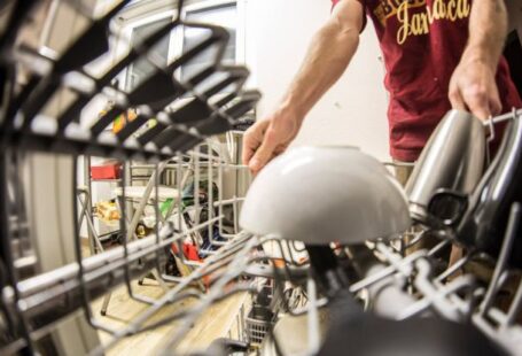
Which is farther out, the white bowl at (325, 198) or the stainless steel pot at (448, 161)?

My answer is the stainless steel pot.

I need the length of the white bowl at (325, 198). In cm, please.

Around 14.0 cm, longest side.

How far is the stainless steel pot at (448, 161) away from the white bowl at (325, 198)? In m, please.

My estimate is 0.209 m.

